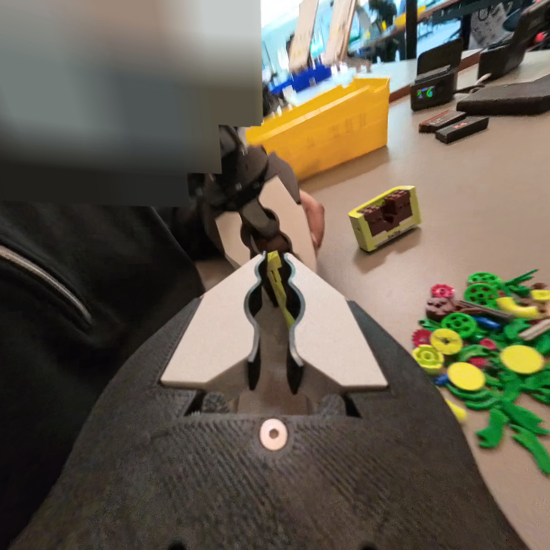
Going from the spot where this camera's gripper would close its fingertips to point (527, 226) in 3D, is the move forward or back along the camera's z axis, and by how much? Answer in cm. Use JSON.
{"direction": "forward", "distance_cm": 4.6}

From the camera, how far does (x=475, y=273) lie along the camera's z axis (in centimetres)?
18.2

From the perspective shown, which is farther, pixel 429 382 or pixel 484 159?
pixel 484 159

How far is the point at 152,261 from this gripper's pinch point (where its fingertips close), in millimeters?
172

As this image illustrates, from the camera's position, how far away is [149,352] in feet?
0.237

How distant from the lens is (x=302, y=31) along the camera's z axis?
74.17 inches

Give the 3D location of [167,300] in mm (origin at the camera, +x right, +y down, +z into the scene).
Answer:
(-119, 28, 256)

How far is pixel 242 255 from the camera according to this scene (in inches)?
7.39

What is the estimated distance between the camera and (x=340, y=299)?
0.094 metres

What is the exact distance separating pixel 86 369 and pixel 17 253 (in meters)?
0.088

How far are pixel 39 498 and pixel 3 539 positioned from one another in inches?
0.62

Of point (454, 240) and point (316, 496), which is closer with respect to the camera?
point (316, 496)

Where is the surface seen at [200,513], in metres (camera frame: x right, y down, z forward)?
(-0.013, 0.041, 0.040)

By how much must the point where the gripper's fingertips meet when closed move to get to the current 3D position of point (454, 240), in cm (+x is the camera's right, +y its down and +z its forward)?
(16.9, -1.8, 6.6)

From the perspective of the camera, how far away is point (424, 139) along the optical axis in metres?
0.396

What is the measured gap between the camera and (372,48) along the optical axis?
3.332m

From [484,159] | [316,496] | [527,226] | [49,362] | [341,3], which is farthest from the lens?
[341,3]

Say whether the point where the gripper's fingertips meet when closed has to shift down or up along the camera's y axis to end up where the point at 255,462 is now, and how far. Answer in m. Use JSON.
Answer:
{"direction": "down", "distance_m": 0.052}

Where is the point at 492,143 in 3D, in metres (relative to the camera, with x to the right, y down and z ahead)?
(0.289, -0.174, 0.306)

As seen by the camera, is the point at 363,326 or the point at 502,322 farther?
the point at 502,322

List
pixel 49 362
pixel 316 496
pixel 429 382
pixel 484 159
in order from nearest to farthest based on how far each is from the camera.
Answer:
pixel 316 496
pixel 429 382
pixel 49 362
pixel 484 159

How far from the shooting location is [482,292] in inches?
6.47

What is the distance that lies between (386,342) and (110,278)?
22.6 cm

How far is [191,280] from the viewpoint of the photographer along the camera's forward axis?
0.978 feet

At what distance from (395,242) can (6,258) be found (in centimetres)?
31.0

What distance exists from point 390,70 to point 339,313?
3.903 feet
